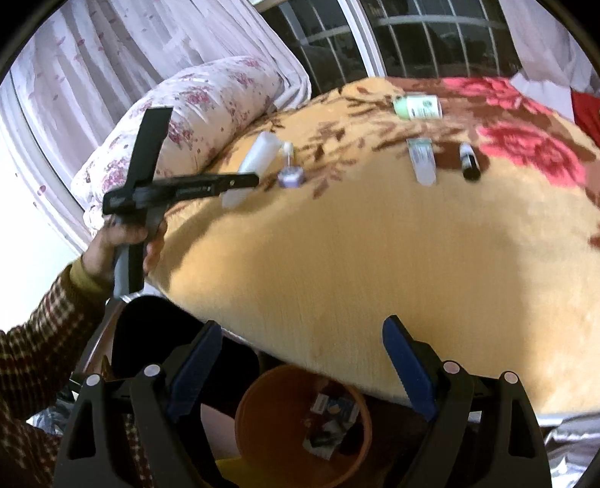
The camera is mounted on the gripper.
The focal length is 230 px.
The camera is separated from the orange bin at (262,422) by 36.4 centimetres.
From the orange bin at (262,422) to point (200,159) it is 58.3 centimetres.
The distance from point (462,337) to point (310,163) is 31.1 centimetres.
Between point (262,231) and point (351,287), the greater distance from the camera belongs to point (262,231).
Point (200,159) is at a depth of 48.3 centimetres.
Of point (333,287) and point (462,337), the camera is closer to point (462,337).
Of point (328,366) and point (310,163), the one with the larger depth is point (310,163).
Point (328,366) lies at a distance from point (351,287) of about 5.7 centimetres.
